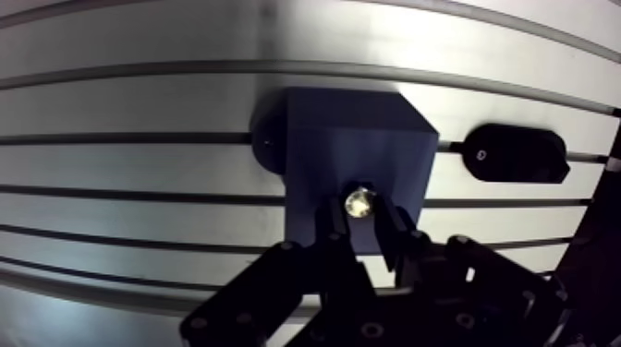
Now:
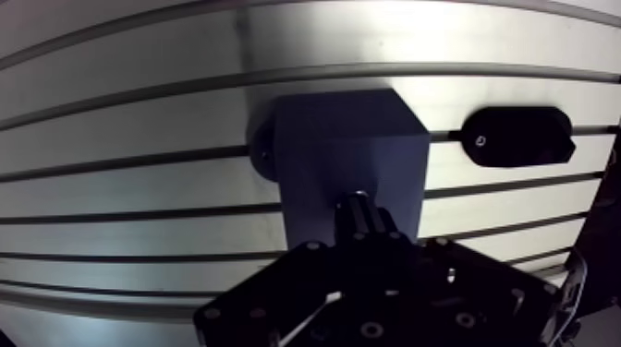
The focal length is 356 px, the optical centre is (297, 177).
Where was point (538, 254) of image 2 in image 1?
hidden
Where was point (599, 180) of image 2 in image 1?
[585, 207]
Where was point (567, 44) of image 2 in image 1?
[569, 72]
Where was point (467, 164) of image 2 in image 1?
[465, 177]
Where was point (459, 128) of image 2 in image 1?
[462, 141]
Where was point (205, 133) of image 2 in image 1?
[214, 116]
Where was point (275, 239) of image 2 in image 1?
[269, 234]
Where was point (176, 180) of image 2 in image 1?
[175, 162]
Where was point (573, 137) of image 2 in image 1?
[567, 161]
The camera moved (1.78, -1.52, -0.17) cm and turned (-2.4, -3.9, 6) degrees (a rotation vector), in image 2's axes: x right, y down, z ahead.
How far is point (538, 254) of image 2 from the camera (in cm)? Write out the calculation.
Same point in image 1: hidden, so can't triangulate
Estimated depth ~ 31.0 cm
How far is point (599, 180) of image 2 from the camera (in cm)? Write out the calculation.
Same point in image 1: (585, 207)
Lens distortion: too large to triangulate
Estimated depth ~ 26.0 cm
